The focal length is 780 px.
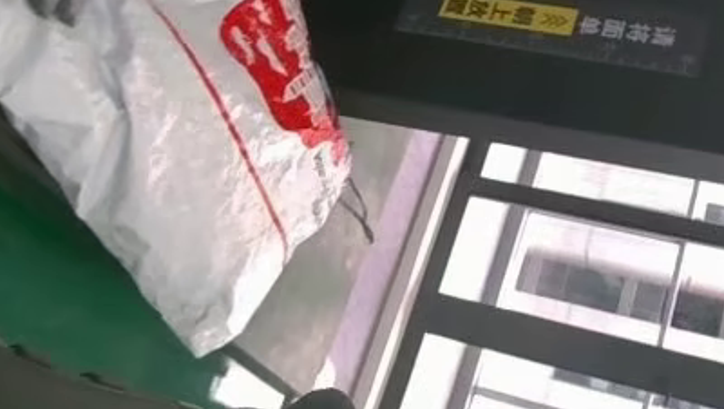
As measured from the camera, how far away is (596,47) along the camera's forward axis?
48.8cm

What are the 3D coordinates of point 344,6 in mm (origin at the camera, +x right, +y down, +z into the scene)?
(-10, -137, 555)

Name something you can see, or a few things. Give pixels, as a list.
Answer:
- package (163, 120)

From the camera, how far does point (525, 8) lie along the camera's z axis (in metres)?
0.515

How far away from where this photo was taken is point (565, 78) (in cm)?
48.5

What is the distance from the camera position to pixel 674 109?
1.496 ft

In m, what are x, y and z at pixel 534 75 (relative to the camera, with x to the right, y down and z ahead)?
(0.110, -0.082, 0.492)

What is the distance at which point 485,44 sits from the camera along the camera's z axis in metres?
0.511

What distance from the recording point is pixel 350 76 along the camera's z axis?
1.732 ft

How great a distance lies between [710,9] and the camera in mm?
477

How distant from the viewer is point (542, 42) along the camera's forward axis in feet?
1.642
